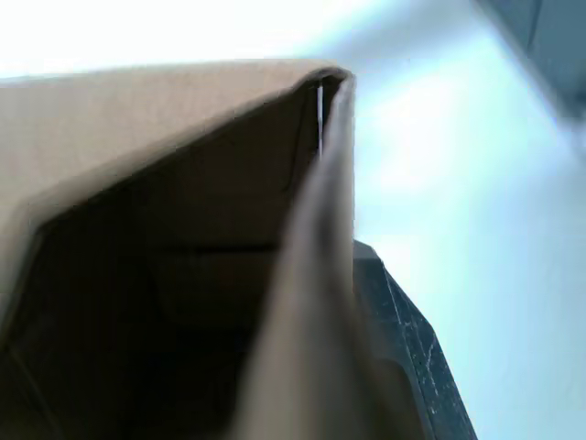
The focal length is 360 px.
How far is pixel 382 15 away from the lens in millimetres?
280

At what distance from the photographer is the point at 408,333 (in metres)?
0.060

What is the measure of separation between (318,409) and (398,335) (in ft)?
0.060

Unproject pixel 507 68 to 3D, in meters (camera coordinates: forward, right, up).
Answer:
(0.246, 0.148, 0.102)

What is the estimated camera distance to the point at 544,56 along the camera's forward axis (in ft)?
0.803

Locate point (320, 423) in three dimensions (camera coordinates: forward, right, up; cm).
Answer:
(4.8, 0.4, -2.8)

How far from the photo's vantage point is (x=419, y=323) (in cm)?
6.4

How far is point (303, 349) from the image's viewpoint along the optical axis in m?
0.056

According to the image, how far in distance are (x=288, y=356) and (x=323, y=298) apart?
12mm

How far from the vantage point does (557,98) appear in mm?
232

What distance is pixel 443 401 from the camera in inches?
2.10

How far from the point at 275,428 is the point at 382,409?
0.051 ft

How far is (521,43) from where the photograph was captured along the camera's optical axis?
0.252 metres

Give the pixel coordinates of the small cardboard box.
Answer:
[184,184]
